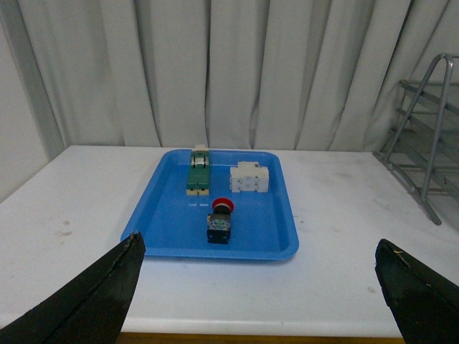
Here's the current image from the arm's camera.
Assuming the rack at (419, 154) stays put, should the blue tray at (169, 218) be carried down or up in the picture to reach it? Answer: up
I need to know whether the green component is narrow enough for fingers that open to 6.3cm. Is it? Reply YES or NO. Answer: YES
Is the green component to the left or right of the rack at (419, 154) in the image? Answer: left
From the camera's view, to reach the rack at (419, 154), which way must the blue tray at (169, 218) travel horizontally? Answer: right
